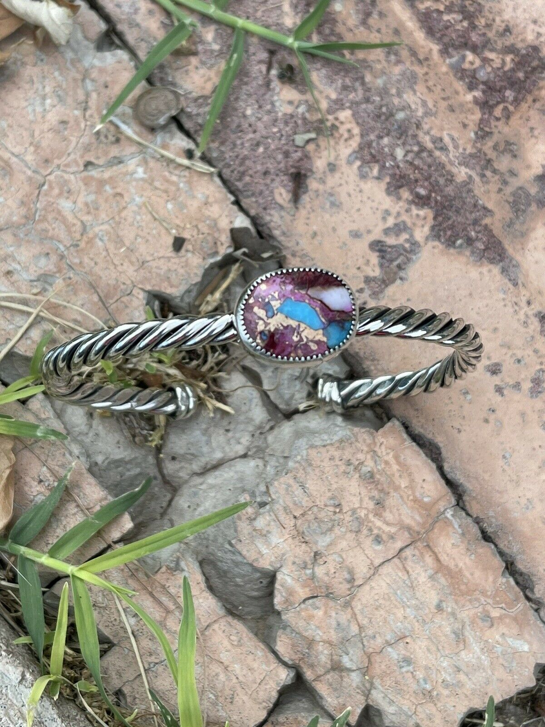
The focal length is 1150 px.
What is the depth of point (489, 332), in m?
0.184
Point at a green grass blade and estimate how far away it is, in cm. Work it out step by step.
Pixel: (159, 540)
Edges: (79, 569), (248, 504)
Size in the image = √((248 - 79)² + (569 - 504)²) = 181 px
Actual size ≈ 2.7 cm
Distance from the camera = focal length · actual size / size in the image = 1150 · 2.7 / 181 = 17.2 cm
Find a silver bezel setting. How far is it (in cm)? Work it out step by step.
Pixel: (288, 360)
Edges: (235, 323), (356, 322)
Size in the image = √((356 - 235)² + (323 - 322)²) = 121 px
Actual size ≈ 1.7 cm
Distance from the camera = focal length · actual size / size in the image = 1150 · 1.7 / 121 = 16.2 cm
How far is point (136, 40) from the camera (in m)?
0.182
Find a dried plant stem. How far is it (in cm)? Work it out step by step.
Pixel: (161, 151)
Edges: (109, 120), (210, 174)
Size in the image = √((210 - 109)² + (174 - 120)²) = 115 px
Actual size ≈ 1.8 cm
Distance from the camera = focal length · actual size / size in the image = 1150 · 1.8 / 115 = 18.0 cm
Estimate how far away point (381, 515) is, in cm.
18.2
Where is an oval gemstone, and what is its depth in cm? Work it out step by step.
Pixel: (297, 314)
Edges: (239, 318), (355, 311)
Size in the image = √((355 - 239)² + (318 - 311)²) = 116 px
Actual size ≈ 1.6 cm
Distance from the camera = focal length · actual size / size in the image = 1150 · 1.6 / 116 = 15.9 cm
